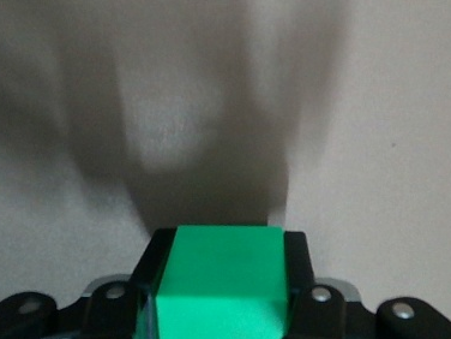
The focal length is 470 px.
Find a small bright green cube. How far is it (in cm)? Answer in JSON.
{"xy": [222, 297], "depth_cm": 12.2}
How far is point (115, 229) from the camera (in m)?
0.16
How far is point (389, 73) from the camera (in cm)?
15.6
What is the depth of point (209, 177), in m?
0.16
